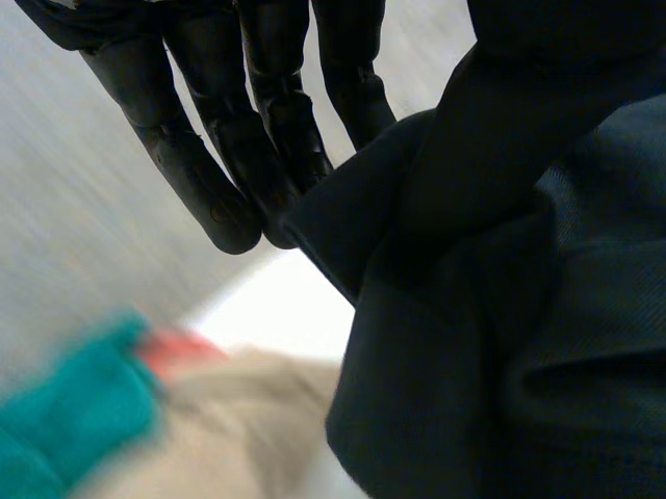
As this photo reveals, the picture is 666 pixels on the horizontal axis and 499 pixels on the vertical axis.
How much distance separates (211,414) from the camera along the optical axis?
0.315 m

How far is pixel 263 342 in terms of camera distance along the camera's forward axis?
45.1 cm

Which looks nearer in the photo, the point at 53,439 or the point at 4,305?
the point at 53,439

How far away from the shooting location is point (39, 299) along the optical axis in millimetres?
486

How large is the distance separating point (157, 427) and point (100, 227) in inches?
11.35

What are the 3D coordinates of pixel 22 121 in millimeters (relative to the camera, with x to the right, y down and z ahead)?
(-354, -150, 460)

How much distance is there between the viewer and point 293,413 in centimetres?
30.7

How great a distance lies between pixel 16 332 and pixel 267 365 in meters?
0.344

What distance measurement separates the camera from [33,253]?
47.8 cm

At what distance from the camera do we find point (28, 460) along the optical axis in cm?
27.0

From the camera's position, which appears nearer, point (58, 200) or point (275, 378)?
point (275, 378)

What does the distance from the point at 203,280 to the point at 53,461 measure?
0.311m

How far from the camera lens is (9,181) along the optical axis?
1.517 ft

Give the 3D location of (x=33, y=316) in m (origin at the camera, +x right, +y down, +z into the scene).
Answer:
(-0.360, 0.076, 0.485)

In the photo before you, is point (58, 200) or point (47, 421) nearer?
point (47, 421)

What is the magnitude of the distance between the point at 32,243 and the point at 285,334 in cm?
31.9

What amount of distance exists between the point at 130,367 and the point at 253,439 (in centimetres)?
17.5

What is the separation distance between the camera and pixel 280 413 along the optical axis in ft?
1.011

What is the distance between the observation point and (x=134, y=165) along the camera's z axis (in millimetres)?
494

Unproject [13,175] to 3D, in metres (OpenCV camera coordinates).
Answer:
(-0.367, -0.089, 0.463)

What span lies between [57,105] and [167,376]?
34.1cm
